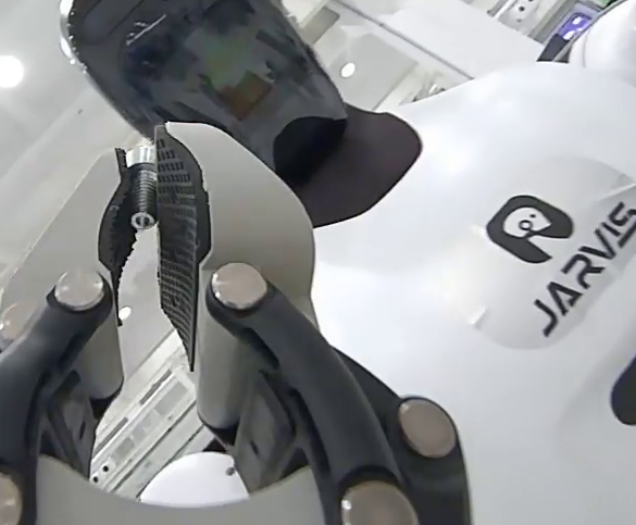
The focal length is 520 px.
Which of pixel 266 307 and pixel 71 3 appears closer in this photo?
pixel 266 307

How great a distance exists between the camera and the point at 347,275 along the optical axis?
1.014 feet

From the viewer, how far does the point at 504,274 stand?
263 mm

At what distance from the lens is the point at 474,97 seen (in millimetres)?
352

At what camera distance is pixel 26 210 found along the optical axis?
433.8 centimetres

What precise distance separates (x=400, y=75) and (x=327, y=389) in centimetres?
621.8

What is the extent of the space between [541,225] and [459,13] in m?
5.51

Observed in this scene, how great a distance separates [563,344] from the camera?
25.5cm

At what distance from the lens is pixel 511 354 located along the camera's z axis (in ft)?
0.84

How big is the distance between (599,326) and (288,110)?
224 mm

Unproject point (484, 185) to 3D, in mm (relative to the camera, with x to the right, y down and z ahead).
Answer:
(82, -40, 290)

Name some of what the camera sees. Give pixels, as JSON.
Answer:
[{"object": "small silver threaded bolt", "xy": [139, 192]}]

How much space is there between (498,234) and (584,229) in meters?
0.04

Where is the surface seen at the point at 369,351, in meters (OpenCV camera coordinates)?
(0.021, 0.044, 0.280)

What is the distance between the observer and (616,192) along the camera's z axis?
0.27 metres

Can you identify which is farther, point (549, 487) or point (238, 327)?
point (549, 487)

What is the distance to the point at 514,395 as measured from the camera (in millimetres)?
255

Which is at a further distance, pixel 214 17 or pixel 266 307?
pixel 214 17
